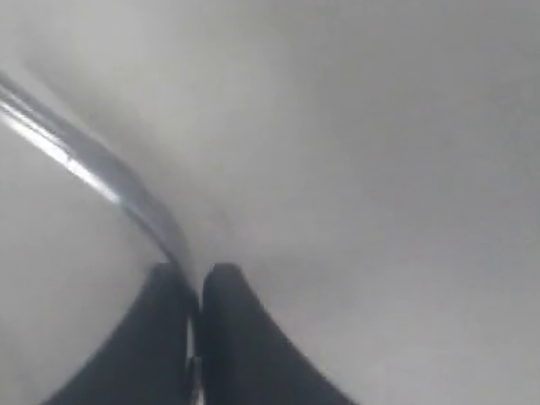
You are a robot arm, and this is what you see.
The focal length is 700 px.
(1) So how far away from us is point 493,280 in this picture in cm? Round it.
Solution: 14 centimetres
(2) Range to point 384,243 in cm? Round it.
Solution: 14 centimetres
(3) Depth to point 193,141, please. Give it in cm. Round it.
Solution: 14 centimetres
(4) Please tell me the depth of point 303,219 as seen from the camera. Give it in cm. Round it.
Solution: 14 centimetres
